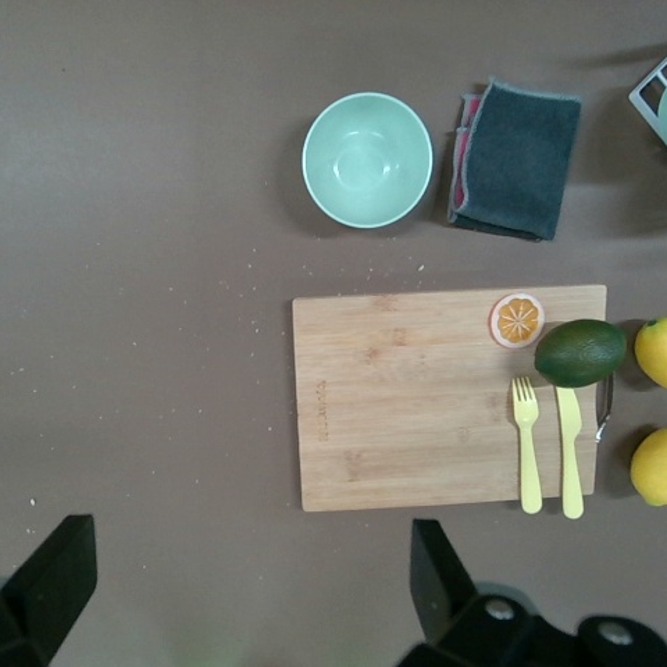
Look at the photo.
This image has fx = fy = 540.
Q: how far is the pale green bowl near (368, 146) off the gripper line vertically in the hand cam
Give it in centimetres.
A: Up: 20.1 cm
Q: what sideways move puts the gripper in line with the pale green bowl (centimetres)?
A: Right: 8.7 cm
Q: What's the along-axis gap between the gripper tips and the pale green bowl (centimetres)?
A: 38.2 cm
